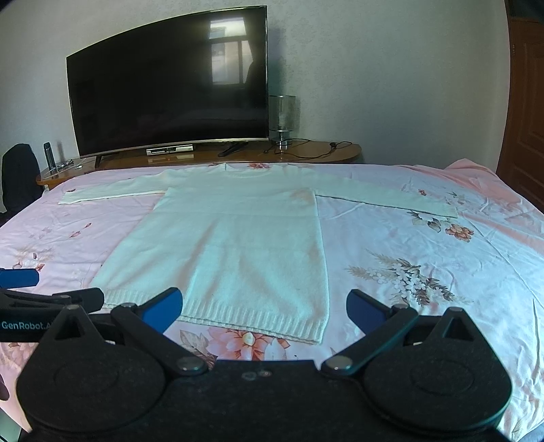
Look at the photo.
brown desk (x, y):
<306, 152>
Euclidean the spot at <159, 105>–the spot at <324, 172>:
922 millimeters
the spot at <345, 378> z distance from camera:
51 millimeters
